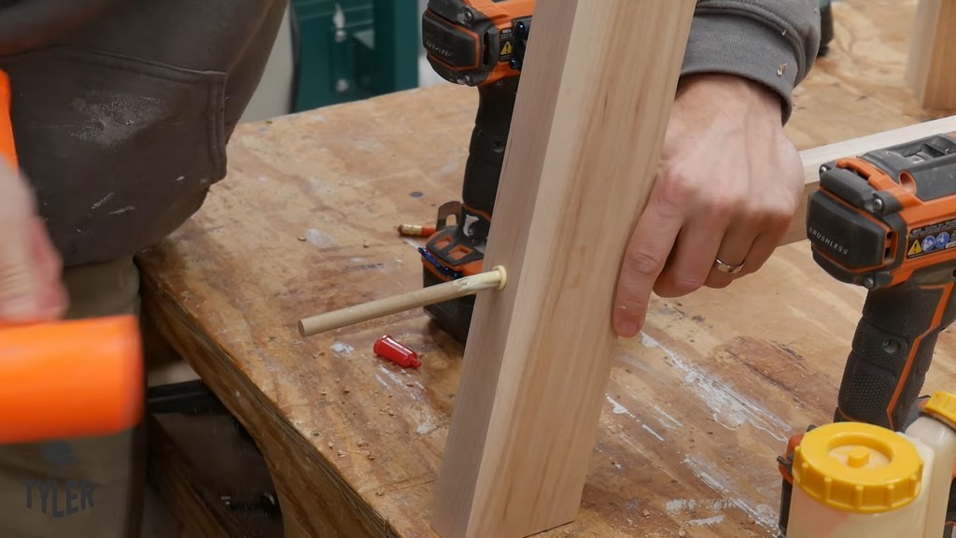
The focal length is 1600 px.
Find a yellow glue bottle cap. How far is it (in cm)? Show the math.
Position in the image: (858, 467)
Opposite edges: (794, 458), (921, 476)
Apparent span = sqrt((921 - 794)^2 + (476 - 458)^2) = 128 px
True span: about 6.6 cm
Depth = focal length * true span / apparent span = 1600 * 6.6 / 128 = 82.5 cm
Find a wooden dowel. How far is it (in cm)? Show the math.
Position in the image: (404, 302)
Opposite edges: (300, 329), (506, 275)
Apparent span = sqrt((506 - 300)^2 + (329 - 275)^2) = 213 px
True span: about 11.8 cm
Depth = focal length * true span / apparent span = 1600 * 11.8 / 213 = 88.6 cm
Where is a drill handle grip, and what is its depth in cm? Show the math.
Position in the image: (488, 145)
Opposite edges: (475, 210), (502, 78)
Apparent span = sqrt((502 - 475)^2 + (210 - 78)^2) = 135 px
True span: about 9.6 cm
Depth = focal length * true span / apparent span = 1600 * 9.6 / 135 = 113.8 cm
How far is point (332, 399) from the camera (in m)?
1.098
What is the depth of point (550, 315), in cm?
91.8
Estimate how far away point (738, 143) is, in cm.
95.1
